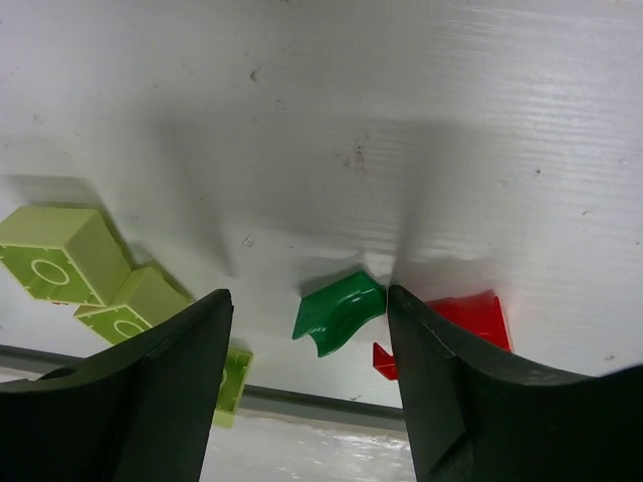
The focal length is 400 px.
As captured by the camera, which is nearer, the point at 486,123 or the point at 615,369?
the point at 486,123

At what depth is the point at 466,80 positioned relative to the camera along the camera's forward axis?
9.5cm

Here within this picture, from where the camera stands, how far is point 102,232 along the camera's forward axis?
14.2 cm

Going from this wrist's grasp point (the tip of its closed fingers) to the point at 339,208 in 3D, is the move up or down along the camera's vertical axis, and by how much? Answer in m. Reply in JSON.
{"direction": "up", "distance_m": 0.031}

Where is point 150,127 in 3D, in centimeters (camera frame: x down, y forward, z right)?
(-3.5, 11.7, -5.1)

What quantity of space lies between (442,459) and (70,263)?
0.427 feet

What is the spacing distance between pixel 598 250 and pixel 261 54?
0.379 ft

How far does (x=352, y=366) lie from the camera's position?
0.195m

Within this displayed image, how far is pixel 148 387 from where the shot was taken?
7.9 cm

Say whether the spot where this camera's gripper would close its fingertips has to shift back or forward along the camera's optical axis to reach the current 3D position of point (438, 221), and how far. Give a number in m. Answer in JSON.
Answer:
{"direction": "back", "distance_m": 0.024}

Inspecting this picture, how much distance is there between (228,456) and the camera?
323mm

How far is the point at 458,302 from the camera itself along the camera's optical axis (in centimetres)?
15.0

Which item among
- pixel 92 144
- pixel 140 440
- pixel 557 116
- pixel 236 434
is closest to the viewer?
pixel 140 440

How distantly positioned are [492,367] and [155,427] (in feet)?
0.225

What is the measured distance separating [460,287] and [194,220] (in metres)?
0.099

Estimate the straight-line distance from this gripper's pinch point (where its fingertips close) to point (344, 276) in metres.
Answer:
0.015

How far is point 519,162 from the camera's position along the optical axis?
107 mm

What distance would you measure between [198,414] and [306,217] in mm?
67

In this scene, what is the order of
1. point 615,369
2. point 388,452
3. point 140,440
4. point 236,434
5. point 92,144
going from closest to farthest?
point 140,440, point 92,144, point 615,369, point 388,452, point 236,434

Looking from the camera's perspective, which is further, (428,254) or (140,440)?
(428,254)

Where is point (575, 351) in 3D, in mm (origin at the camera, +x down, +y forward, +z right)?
(44, 160, 103)

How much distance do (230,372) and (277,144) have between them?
0.407 feet

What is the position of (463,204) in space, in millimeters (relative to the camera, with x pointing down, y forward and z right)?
(-12, 119, 42)

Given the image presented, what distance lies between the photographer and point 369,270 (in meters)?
0.145

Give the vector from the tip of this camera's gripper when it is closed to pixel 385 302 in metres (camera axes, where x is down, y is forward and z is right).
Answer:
(0.003, 0.001, 0.029)

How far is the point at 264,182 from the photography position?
12.5 centimetres
